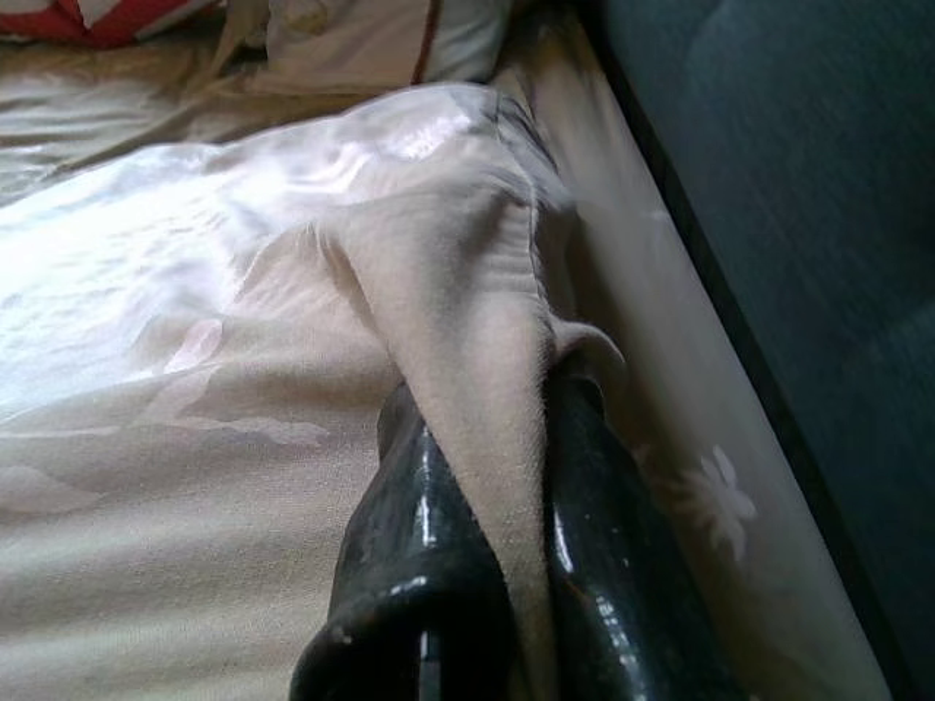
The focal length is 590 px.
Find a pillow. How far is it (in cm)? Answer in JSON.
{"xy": [326, 44], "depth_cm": 67.5}
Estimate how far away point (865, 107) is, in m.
0.246
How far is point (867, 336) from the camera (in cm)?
26.7
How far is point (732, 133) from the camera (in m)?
0.366
